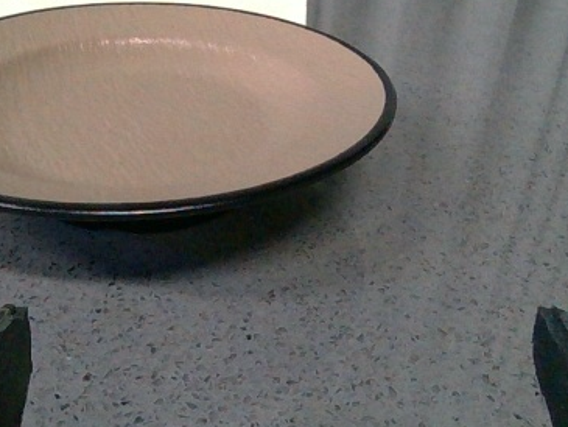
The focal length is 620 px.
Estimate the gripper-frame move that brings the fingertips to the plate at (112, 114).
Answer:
left 2.4 in, down 2.0 in, forward 8.0 in
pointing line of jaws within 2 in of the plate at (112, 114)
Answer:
no
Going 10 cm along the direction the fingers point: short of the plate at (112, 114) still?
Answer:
yes
